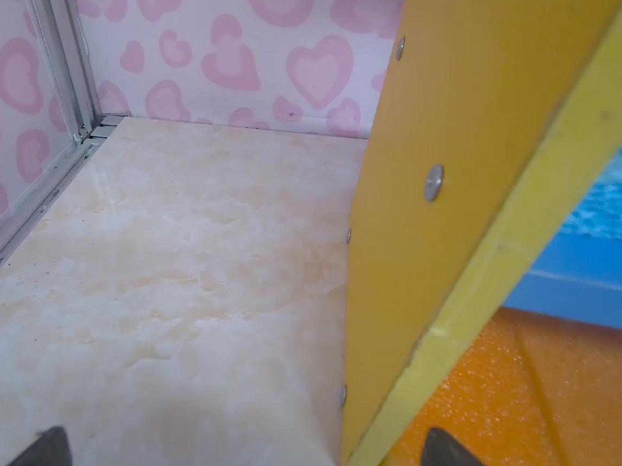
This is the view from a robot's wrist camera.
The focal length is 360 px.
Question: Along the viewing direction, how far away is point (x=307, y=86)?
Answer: 435 millimetres

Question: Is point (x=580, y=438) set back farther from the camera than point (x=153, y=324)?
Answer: no

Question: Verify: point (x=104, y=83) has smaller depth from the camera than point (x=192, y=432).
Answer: no

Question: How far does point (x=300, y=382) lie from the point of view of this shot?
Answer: 215 millimetres

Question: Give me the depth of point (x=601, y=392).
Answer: 207 millimetres

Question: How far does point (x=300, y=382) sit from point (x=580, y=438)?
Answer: 129 millimetres

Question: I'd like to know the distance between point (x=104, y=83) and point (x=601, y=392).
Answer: 519 millimetres

